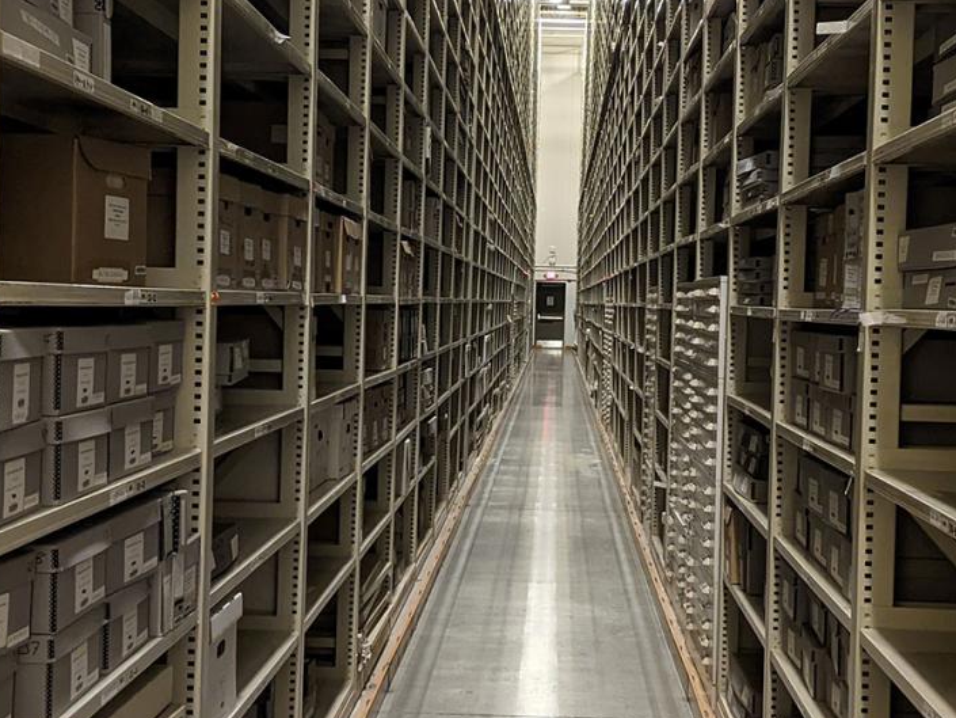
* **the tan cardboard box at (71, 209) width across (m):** 0.28
